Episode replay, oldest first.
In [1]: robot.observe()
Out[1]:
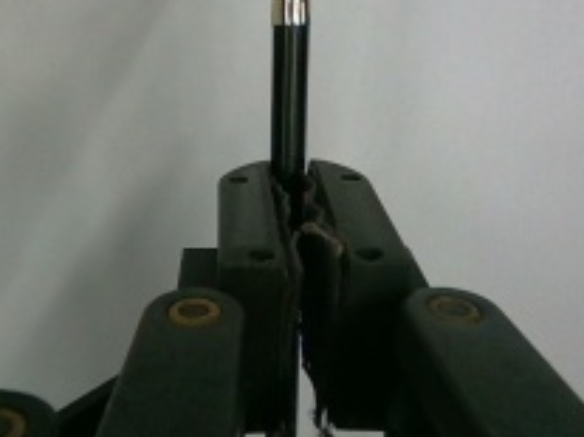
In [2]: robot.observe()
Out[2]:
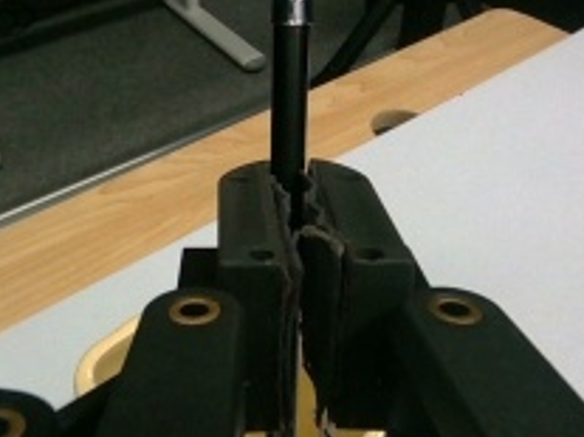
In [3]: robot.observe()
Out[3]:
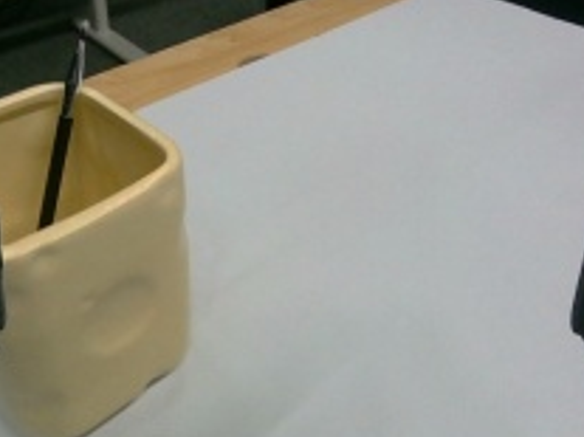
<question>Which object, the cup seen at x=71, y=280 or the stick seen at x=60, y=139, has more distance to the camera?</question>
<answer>stick</answer>
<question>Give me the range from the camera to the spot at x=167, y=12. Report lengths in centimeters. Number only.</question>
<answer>202.5</answer>
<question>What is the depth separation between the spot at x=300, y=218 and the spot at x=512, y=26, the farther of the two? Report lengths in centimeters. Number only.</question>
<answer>22.0</answer>
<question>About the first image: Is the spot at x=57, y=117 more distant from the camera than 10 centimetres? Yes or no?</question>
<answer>yes</answer>
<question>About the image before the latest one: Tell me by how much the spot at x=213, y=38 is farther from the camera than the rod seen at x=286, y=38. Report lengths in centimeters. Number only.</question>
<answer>159.7</answer>
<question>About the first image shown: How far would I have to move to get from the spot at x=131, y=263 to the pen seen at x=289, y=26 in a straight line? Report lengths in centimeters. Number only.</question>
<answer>8.4</answer>
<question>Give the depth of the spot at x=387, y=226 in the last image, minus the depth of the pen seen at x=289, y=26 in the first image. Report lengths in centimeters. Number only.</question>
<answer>25.6</answer>
